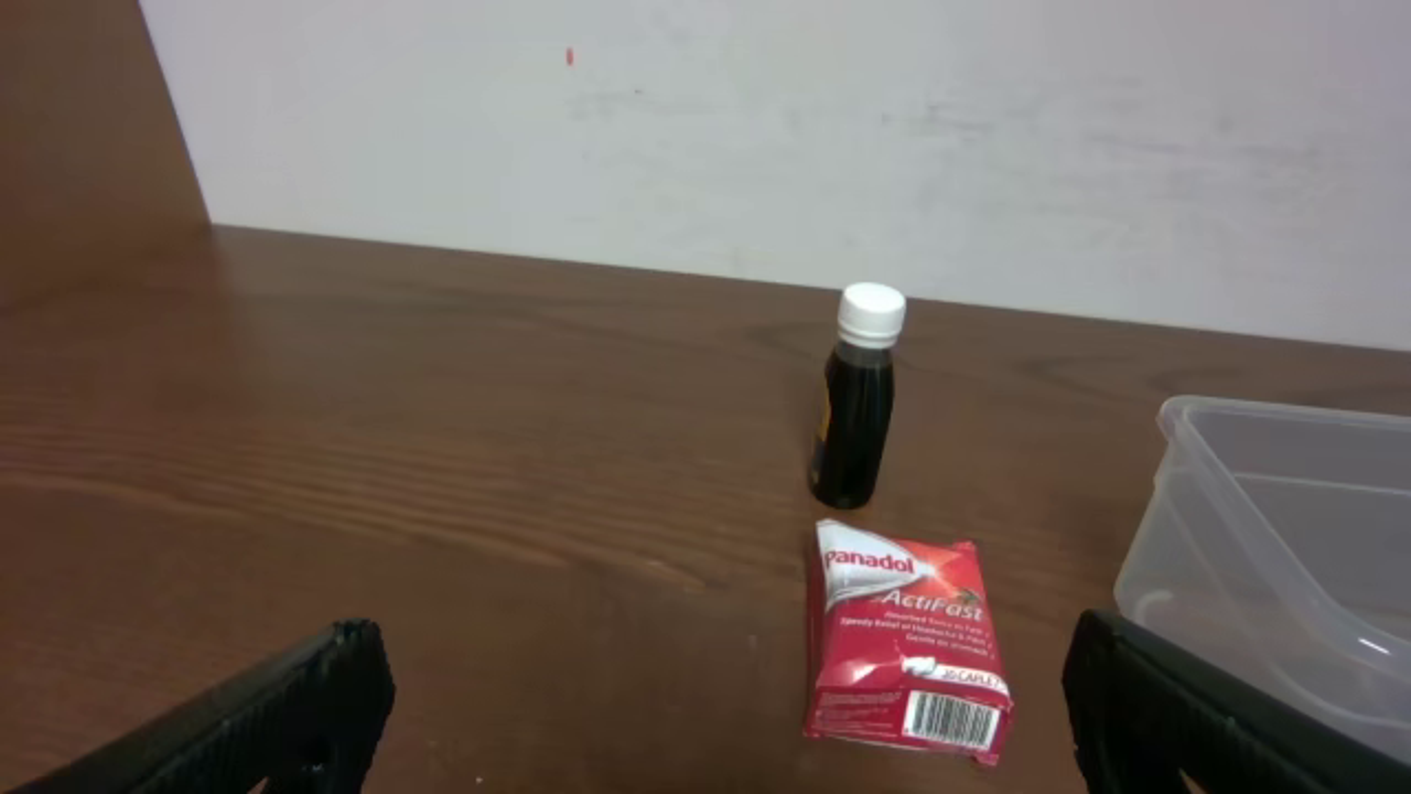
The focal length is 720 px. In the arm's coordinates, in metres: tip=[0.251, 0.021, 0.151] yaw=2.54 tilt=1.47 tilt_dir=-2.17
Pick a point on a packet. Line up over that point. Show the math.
Packet: pixel (905, 649)
Going straight down, the gripper lands: below the picture
Gap right in the picture ≈ 0.079 m
Gap up in the picture ≈ 0.106 m
Picture right, in the arm's axes = (cos(yaw), sin(yaw)) = (cos(2.54), sin(2.54)) = (-0.824, 0.566)
Picture up, in the arm's axes = (-sin(yaw), cos(yaw)) = (-0.566, -0.824)
Move = gap right · picture right + gap up · picture up = 0.079 · (-0.824, 0.566) + 0.106 · (-0.566, -0.824) = (-0.125, -0.043) m
Target = tip + move = (0.251, 0.021) + (-0.125, -0.043) = (0.126, -0.022) m
Length of the move = √((-0.125)² + (-0.043)²) = 0.132 m
Lined up before moving (within 0.02 m)? 0.132 ≥ 0.02, so no
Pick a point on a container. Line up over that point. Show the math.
Container: pixel (1266, 572)
Going straight down, the gripper lands: below the picture
Gap right in the picture ≈ 0.181 m
Gap up in the picture ≈ 0.099 m
Picture right, in the arm's axes = (cos(yaw), sin(yaw)) = (cos(2.54), sin(2.54)) = (-0.824, 0.566)
Picture up, in the arm's axes = (-sin(yaw), cos(yaw)) = (-0.566, -0.824)
Move = gap right · picture right + gap up · picture up = 0.181 · (-0.824, 0.566) + 0.099 · (-0.566, -0.824) = (-0.205, 0.021) m
Target = tip + move = (0.251, 0.021) + (-0.205, 0.021) = (0.046, 0.042) m
Length of the move = √((-0.205)² + 0.021²) = 0.206 m
Lined up before moving (within 0.02 m)? 0.206 ≥ 0.02, so no
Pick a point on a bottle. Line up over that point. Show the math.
Bottle: pixel (849, 440)
Going straight down, the gripper lands: below the picture
Gap right in the picture ≈ 0.075 m
Gap up in the picture ≈ 0.223 m
Picture right, in the arm's axes = (cos(yaw), sin(yaw)) = (cos(2.54), sin(2.54)) = (-0.824, 0.566)
Picture up, in the arm's axes = (-sin(yaw), cos(yaw)) = (-0.566, -0.824)
Move = gap right · picture right + gap up · picture up = 0.075 · (-0.824, 0.566) + 0.223 · (-0.566, -0.824) = (-0.188, -0.141) m
Target = tip + move = (0.251, 0.021) + (-0.188, -0.141) = (0.063, -0.120) m
Length of the move = √((-0.188)² + (-0.141)²) = 0.235 m
Lined up before moving (within 0.02 m)? 0.235 ≥ 0.02, so no
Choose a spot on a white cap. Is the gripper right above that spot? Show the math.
White cap: pixel (874, 305)
Going straight down, the gripper lands: below the picture
Gap right in the picture ≈ 0.076 m
Gap up in the picture ≈ 0.230 m
Picture right, in the arm's axes = (cos(yaw), sin(yaw)) = (cos(2.54), sin(2.54)) = (-0.824, 0.566)
Picture up, in the arm's axes = (-sin(yaw), cos(yaw)) = (-0.566, -0.824)
Move = gap right · picture right + gap up · picture up = 0.076 · (-0.824, 0.566) + 0.230 · (-0.566, -0.824) = (-0.193, -0.147) m
Target = tip + move = (0.251, 0.021) + (-0.193, -0.147) = (0.058, -0.126) m
Length of the move = √((-0.193)² + (-0.147)²) = 0.243 m
Lined up (within 0.02 m)? 0.243 ≥ 0.02, so no
